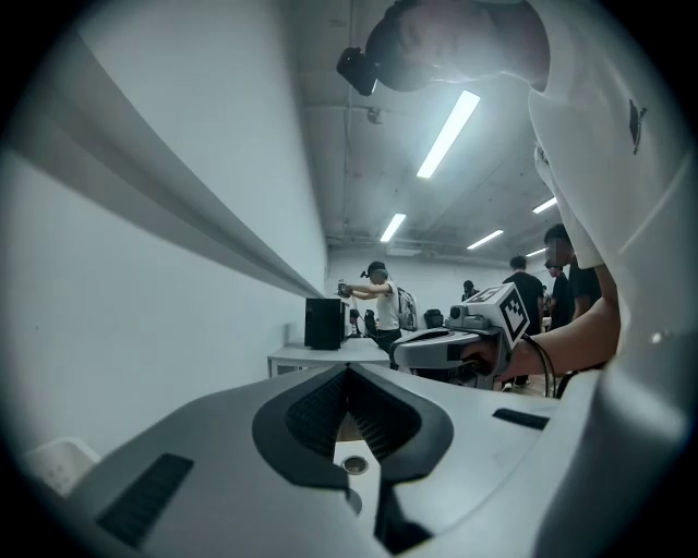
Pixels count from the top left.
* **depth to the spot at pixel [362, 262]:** 491.2 cm
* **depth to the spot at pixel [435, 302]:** 471.0 cm
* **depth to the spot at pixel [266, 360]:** 112.2 cm
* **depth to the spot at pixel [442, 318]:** 398.7 cm
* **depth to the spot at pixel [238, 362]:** 75.5 cm
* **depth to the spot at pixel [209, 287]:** 58.8 cm
